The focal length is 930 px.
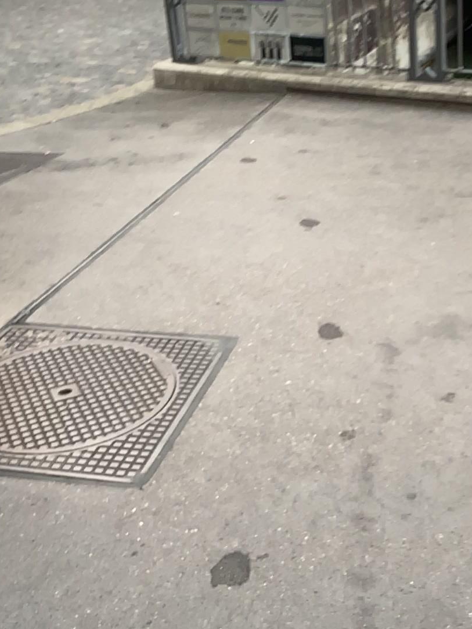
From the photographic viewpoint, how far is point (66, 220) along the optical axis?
14.1 feet

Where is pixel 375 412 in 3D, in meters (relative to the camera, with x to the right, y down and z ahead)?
(0.39, 0.27, 2.57)

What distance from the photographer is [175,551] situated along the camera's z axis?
2119 millimetres

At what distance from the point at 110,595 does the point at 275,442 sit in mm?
656

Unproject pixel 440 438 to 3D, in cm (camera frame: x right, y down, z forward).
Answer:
(54, 32, 242)

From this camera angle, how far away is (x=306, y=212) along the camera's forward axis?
13.5 ft

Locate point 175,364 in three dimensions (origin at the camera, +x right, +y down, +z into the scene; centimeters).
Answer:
(-19, 16, 294)

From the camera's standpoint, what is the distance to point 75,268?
3756 mm

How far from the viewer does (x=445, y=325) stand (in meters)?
3.01

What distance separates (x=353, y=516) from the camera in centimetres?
217

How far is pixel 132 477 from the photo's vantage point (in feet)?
7.89

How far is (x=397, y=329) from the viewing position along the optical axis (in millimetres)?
3009

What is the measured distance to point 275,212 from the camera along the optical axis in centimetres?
415
